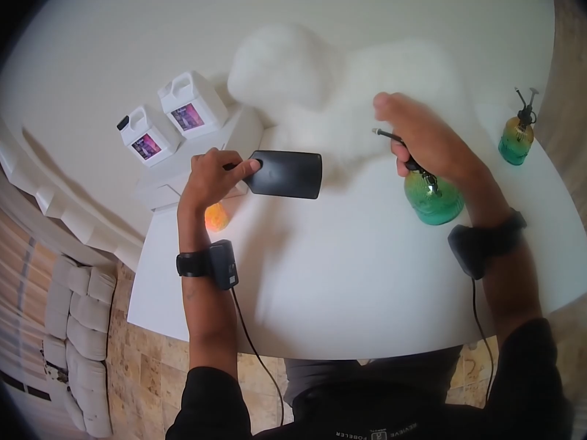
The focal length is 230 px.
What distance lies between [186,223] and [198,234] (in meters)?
0.024

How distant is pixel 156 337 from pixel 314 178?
66.80 inches

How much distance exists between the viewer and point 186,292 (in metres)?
0.299

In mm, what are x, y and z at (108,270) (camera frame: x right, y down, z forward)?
(-2081, 531, 1820)

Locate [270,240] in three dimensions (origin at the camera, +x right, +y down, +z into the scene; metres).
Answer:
(-0.044, 0.039, 0.431)

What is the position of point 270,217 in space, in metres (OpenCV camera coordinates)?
(-0.046, -0.005, 0.458)

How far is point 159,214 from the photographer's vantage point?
629 mm

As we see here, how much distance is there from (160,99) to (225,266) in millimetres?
466

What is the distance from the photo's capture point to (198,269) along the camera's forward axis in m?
0.302

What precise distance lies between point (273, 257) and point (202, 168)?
8.07 inches

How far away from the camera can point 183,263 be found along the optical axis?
0.990 feet

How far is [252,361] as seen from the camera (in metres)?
1.005

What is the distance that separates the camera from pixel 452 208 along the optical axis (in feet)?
0.768

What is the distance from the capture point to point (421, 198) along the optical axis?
24.8 cm

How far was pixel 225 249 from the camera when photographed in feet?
0.995

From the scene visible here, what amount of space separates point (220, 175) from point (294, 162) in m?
0.114

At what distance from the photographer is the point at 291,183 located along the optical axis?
1.150ft
